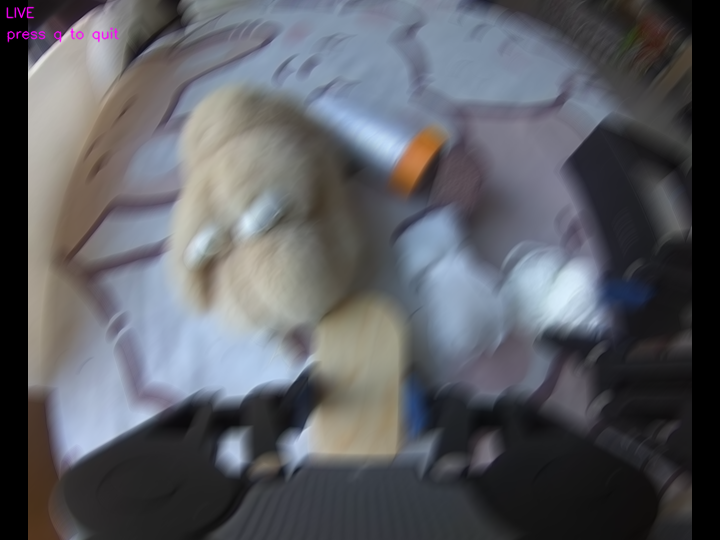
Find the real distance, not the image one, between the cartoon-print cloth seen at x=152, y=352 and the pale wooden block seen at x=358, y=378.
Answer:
Close to 5.6 inches.
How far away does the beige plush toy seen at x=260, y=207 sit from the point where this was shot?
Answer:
Approximately 4.8 inches.
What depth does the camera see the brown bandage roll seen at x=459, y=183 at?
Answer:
The brown bandage roll seen at x=459, y=183 sits about 6.4 inches away.
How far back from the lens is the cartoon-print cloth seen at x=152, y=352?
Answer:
Its depth is about 6.8 inches.
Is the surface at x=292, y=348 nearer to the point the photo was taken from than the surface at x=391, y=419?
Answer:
no
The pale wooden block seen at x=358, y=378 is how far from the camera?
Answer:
I'd say 5.5 inches.
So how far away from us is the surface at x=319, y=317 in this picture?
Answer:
5.6 inches.
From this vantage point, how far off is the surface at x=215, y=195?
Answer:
Close to 4.8 inches.
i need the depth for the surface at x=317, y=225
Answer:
I'd estimate 5.5 inches.
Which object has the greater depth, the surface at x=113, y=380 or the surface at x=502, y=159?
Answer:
I'd go with the surface at x=502, y=159.
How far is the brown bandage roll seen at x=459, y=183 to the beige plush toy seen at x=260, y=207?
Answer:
Looks like 4.4 inches.
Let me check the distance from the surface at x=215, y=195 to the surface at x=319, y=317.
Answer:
Around 2.9 inches.
